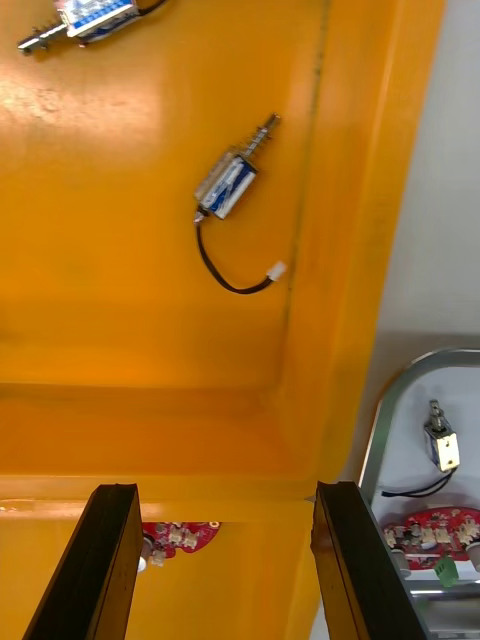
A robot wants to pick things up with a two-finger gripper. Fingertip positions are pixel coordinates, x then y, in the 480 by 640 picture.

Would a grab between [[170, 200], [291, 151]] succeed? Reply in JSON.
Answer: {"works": false, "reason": "blocked"}

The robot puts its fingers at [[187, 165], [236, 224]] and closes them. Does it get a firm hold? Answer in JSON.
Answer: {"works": true}

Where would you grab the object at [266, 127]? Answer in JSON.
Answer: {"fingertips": [[225, 119], [232, 234]]}

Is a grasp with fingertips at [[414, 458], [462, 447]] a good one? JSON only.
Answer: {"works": true}

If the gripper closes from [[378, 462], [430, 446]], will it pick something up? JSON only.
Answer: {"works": false, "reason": "finger_hits_object"}

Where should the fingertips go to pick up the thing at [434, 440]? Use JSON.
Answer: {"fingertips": [[410, 442], [463, 428]]}

